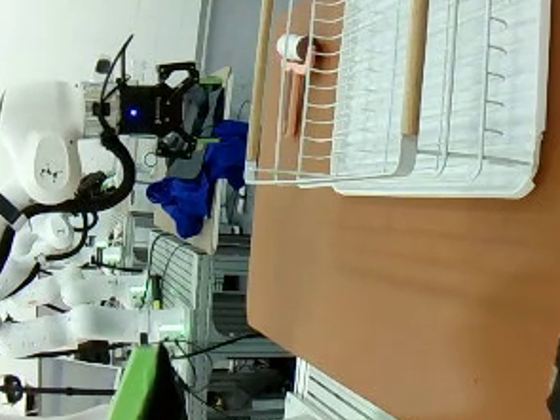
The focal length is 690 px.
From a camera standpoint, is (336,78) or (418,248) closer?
(418,248)

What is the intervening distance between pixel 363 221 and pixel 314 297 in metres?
0.187

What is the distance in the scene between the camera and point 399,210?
811 millimetres

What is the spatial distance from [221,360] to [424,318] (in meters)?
1.923

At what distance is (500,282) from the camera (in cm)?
61.9

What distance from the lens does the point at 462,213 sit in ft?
2.249

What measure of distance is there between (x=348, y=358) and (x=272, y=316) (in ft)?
1.034

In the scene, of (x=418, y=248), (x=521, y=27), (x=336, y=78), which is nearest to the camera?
(x=521, y=27)

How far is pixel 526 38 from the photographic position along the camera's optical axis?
0.600m

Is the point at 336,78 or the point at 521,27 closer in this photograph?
the point at 521,27

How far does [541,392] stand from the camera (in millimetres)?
546

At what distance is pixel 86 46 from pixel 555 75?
436.6 cm

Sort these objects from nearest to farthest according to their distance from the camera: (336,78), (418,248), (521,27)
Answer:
(521,27), (418,248), (336,78)

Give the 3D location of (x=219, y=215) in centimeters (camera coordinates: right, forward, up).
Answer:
(-21.4, 239.6, -2.0)

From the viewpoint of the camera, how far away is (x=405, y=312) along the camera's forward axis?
779 mm

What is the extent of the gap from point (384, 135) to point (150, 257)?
2447 millimetres

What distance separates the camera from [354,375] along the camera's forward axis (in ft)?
2.925

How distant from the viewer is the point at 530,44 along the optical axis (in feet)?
1.943

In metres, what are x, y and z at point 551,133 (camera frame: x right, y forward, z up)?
(0.237, 0.568, 0.067)

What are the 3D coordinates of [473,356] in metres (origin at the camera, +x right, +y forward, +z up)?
(0.188, 0.648, -0.146)

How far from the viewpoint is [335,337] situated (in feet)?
3.117

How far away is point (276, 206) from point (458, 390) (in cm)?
62.9
